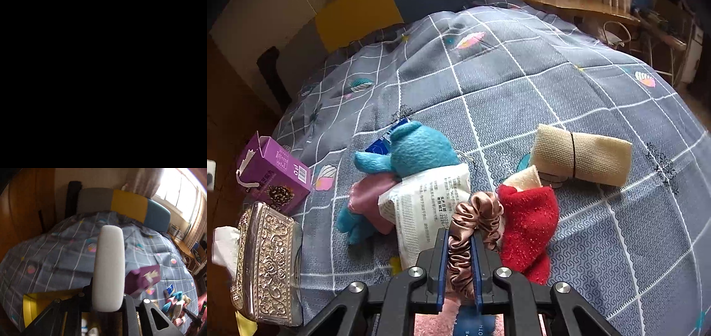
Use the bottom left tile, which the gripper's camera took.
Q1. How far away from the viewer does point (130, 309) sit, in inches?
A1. 2.1 in

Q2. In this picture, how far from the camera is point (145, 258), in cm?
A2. 45.0 cm

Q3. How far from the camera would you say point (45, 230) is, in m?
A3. 0.884 m

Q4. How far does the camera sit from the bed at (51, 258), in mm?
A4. 343 mm

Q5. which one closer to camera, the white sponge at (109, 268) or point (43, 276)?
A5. the white sponge at (109, 268)

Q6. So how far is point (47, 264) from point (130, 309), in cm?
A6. 39.7 cm

